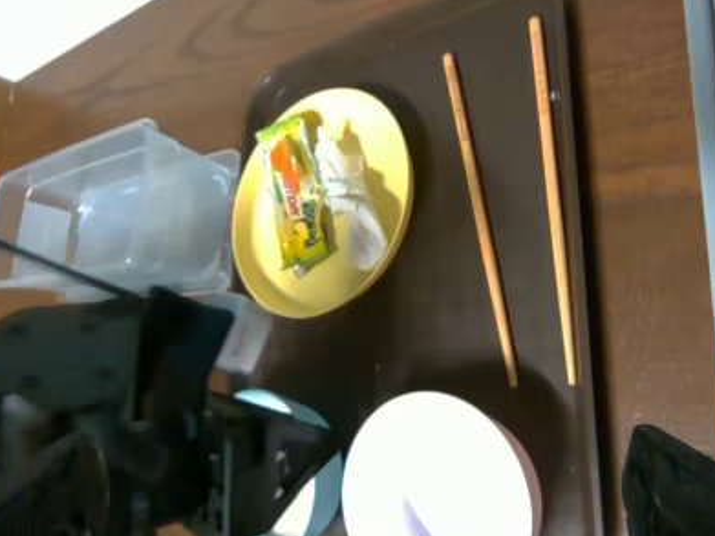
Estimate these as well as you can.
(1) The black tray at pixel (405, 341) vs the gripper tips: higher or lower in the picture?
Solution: In the picture, the black tray at pixel (405, 341) appears higher than the gripper tips.
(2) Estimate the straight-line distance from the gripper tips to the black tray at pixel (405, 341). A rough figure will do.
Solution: Around 32 cm, I'd say.
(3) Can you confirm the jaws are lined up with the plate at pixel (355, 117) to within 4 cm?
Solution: yes
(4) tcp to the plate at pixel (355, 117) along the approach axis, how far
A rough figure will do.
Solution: 40 cm more.
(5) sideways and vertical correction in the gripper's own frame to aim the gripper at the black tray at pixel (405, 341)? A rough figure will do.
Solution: The gripper should go 3 cm right and 15 cm down.
